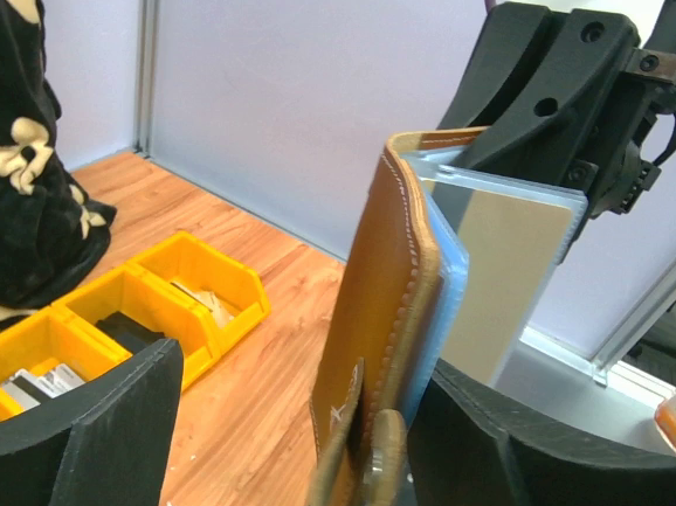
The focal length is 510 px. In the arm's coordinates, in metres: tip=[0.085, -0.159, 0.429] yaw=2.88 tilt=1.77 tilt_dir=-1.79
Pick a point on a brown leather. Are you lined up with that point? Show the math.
Brown leather: at (391, 282)
Where the gripper would land, going straight down: below the picture
Error right in the picture ≈ 0.016 m
Error up in the picture ≈ -0.018 m, after correcting for the viewing angle (in raw pixels, the point is above the landing spot)
Picture right, in the arm's axes = (cos(yaw), sin(yaw)) = (cos(2.88), sin(2.88)) = (-0.966, 0.259)
Picture up, in the arm's axes = (-sin(yaw), cos(yaw)) = (-0.259, -0.966)
Move = error right × picture right + error up × picture up = 0.016 × (-0.966, 0.259) + (-0.018) × (-0.259, -0.966) = (-0.011, 0.022) m
Target = tip + move = (0.085, -0.159) + (-0.011, 0.022) = (0.074, -0.137) m
Distance to move = √((-0.011)² + 0.022²) = 0.025 m
Lined up (within 0.02 m)? 0.025 ≥ 0.02, so no
